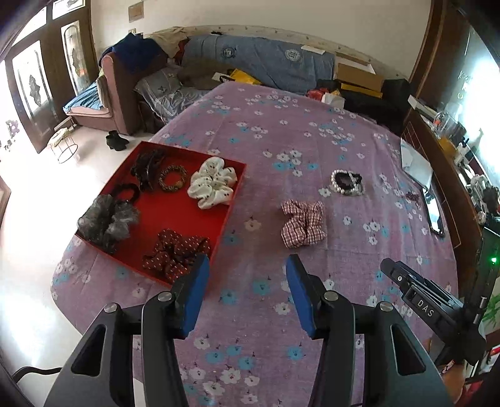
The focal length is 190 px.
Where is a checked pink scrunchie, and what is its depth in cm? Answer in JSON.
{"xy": [302, 223], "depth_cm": 28.6}
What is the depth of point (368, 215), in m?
0.342
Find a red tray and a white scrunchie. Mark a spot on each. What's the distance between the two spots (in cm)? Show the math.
Red tray: at (233, 200), depth ≈ 29.0 cm
White scrunchie: at (212, 185), depth ≈ 31.6 cm
Difference across the image ≈ 4.6 cm
Depth difference = 31.6 - 29.0 = 2.6 cm
Distance = sqrt(difference across the image^2 + depth difference^2) = sqrt(4.6^2 + 2.6^2) = 5.3 cm
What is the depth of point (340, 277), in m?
0.268
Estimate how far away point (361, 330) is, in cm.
6.1
